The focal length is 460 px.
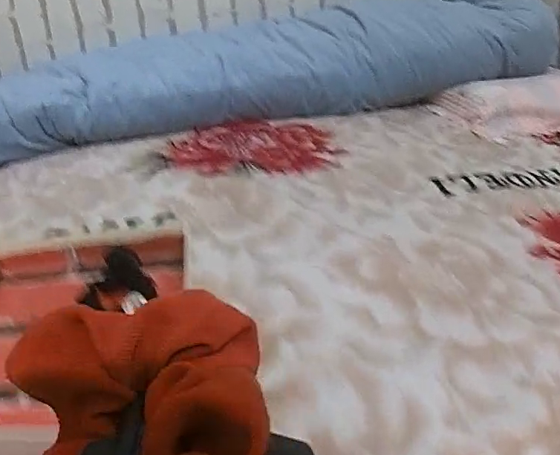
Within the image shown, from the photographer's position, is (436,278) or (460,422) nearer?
(460,422)

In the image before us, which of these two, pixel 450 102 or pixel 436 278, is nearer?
pixel 436 278

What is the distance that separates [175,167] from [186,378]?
1.829 feet

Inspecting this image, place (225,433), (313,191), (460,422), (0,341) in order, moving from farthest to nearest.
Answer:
(313,191), (0,341), (460,422), (225,433)

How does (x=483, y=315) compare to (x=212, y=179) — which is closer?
(x=483, y=315)

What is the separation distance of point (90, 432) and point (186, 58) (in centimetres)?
80.3

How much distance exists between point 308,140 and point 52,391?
2.070 feet

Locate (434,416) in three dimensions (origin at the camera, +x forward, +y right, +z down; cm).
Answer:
(24.8, 9.7, 10.9)

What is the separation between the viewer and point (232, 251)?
0.428 metres

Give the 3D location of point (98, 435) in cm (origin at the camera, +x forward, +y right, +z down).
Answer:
(10.2, -4.5, 5.3)

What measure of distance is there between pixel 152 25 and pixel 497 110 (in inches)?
33.21

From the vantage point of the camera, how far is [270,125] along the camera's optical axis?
2.590 ft

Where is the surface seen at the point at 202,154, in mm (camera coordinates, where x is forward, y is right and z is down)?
(679, -114, -112)

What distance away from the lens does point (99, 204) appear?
53.2 centimetres

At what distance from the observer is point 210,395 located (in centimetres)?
8.5

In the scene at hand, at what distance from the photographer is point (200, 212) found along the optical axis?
500 mm

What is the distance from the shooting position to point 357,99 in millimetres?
813

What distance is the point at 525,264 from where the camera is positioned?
15.30 inches

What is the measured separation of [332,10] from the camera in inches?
35.82

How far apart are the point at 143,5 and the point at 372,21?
0.593 meters

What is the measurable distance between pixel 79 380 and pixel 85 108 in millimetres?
733

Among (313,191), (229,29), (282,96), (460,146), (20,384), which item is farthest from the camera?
(229,29)

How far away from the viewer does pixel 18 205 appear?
0.557 metres
